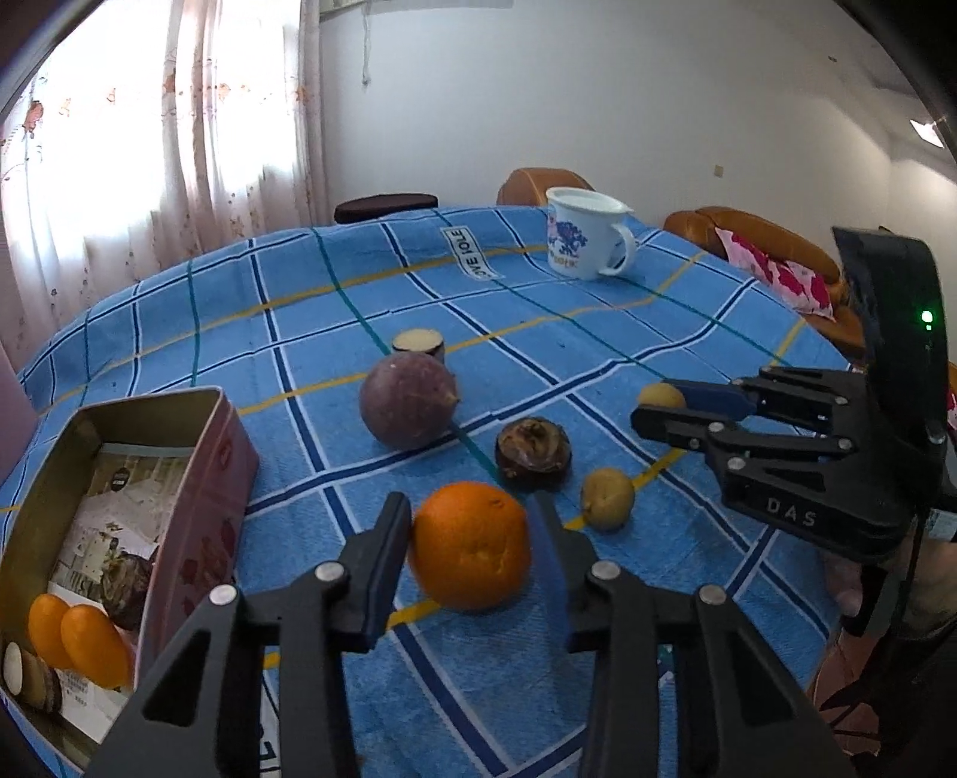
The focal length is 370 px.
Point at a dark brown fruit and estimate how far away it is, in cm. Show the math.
Pixel: (533, 449)
Edges: (494, 453), (571, 453)
Size in pixels = 571 - 494 = 77 px
Physical size: about 3.7 cm
Distance = focal length * physical size / size in pixels = 370 * 3.7 / 77 = 17.8 cm
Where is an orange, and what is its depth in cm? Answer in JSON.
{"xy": [470, 555], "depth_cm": 11.0}
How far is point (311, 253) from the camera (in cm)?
33.9
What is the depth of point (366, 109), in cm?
171.9
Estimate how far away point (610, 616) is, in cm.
6.0
